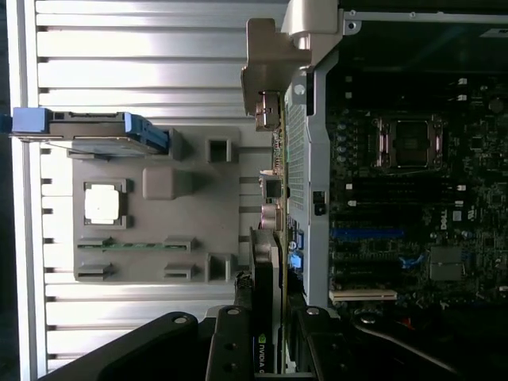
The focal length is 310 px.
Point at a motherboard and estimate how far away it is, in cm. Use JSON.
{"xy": [418, 140], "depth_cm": 40.4}
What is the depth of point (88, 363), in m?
0.076
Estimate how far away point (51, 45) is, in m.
0.410
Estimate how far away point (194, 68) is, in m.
0.414
